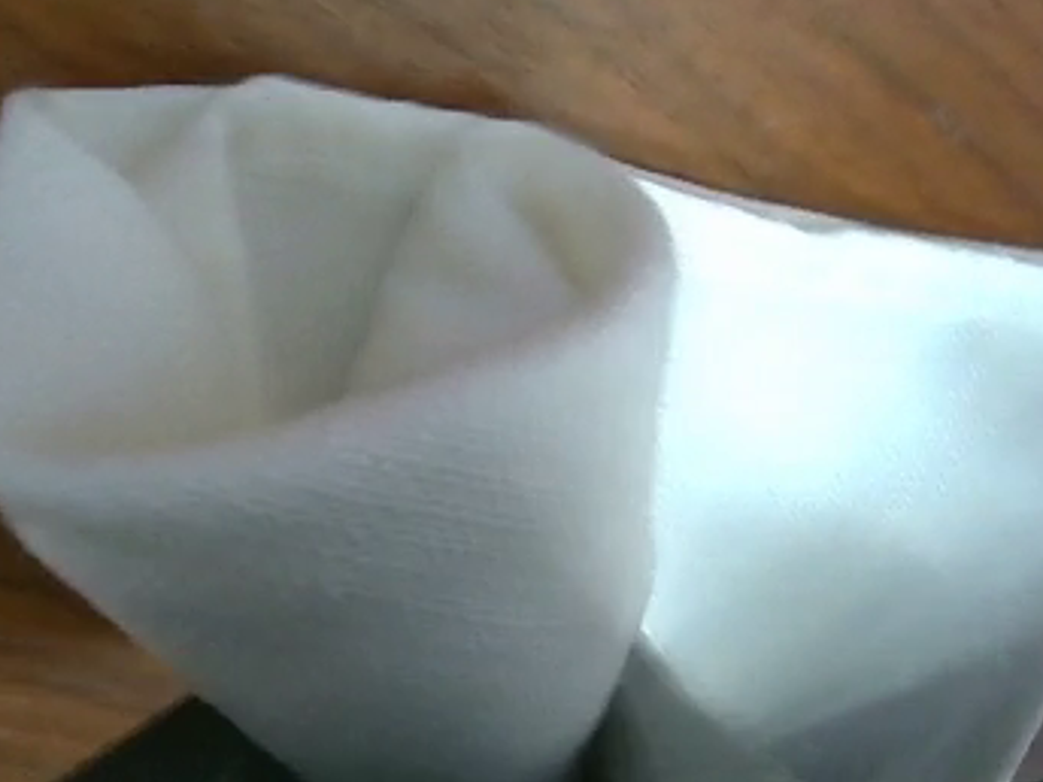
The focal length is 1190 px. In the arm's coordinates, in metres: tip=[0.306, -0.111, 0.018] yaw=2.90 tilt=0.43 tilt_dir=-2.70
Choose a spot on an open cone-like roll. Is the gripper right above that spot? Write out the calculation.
Open cone-like roll: at (422, 441)
Spot straight below the gripper: (449, 581)
Offset right in the picture: about -0.015 m
Offset up in the picture: about 0.056 m
Picture right, in the arm's axes = (cos(yaw), sin(yaw)) = (cos(2.90), sin(2.90)) = (-0.971, 0.239)
Picture up, in the arm's axes = (-sin(yaw), cos(yaw)) = (-0.239, -0.971)
Move = offset right * picture right + offset up * picture up = -0.015 * (-0.971, 0.239) + 0.056 * (-0.239, -0.971) = (0.001, -0.058) m
Goal = tip + move = (0.306, -0.111) + (0.001, -0.058) = (0.307, -0.169) m
Length of the move = sqrt(0.001^2 + (-0.058)^2) = 0.058 m
Lined up (within 0.02 m)? 0.058 >= 0.02, so no
